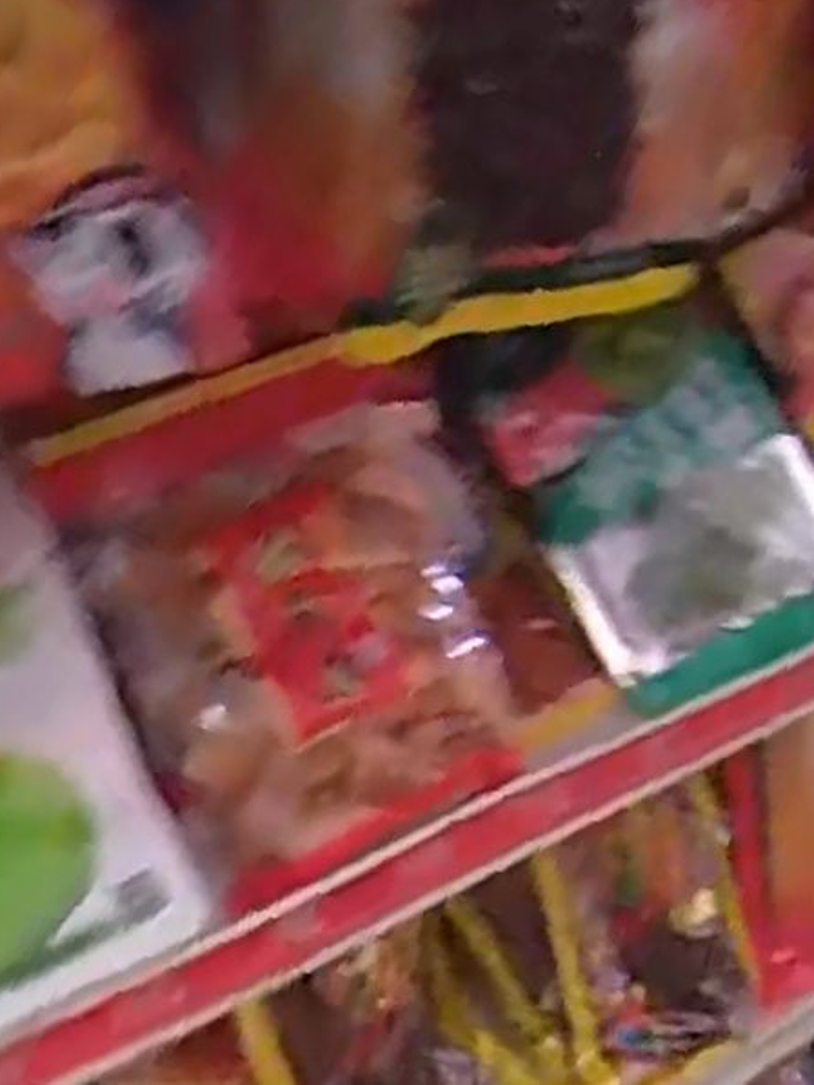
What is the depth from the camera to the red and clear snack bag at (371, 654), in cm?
68.9
